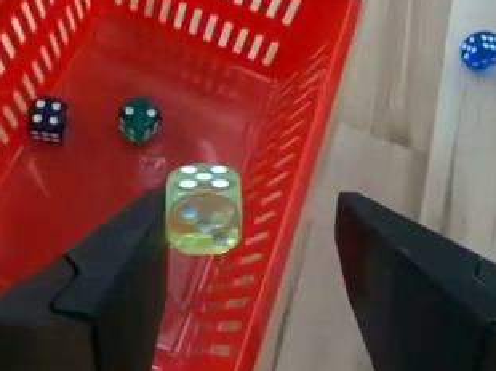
Which object, the red basket or the yellow-green die, has more distance to the camera?
Options: the red basket | the yellow-green die
Answer: the red basket
the yellow-green die how wide
Measure in m.
Answer: 0.014 m
Estimate, in the real 3D scene, the distance from the yellow-green die at (204,207) to the red basket at (92,95).
Options: 0.131 m | 0.223 m
Answer: 0.131 m
